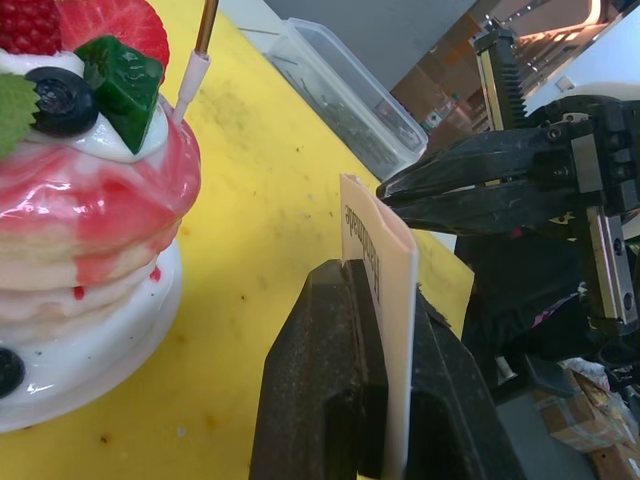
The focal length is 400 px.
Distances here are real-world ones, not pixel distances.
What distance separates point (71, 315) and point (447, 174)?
11.8 centimetres

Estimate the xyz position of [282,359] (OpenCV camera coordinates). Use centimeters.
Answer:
(-0.6, 1.9, 6.4)

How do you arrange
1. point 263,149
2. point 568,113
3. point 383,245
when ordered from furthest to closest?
point 263,149 > point 568,113 > point 383,245

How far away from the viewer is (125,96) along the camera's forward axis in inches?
3.64

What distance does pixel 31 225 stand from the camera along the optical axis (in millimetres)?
86

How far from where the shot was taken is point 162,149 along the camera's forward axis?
113 mm

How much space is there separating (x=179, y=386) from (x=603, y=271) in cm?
15.8

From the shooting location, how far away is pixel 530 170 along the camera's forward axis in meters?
0.132

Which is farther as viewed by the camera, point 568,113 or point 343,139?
point 343,139

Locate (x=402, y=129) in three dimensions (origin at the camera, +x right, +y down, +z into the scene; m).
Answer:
(0.106, -0.142, 0.509)

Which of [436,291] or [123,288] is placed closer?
[123,288]

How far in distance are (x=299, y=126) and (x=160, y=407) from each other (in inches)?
11.39

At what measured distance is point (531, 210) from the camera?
132 mm

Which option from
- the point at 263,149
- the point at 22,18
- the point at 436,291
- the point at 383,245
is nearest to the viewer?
the point at 383,245

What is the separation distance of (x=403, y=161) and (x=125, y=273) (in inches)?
14.16

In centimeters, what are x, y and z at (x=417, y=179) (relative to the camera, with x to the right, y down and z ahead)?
(2.8, -1.7, 11.3)

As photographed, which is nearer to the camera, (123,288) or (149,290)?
(123,288)

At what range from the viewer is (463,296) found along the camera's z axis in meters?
0.381

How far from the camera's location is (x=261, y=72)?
0.393 m

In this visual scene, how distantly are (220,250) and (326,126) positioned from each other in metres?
0.255

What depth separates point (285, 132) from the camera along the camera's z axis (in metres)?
0.343

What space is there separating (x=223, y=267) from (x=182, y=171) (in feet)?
0.287

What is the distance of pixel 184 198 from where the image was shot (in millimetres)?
118
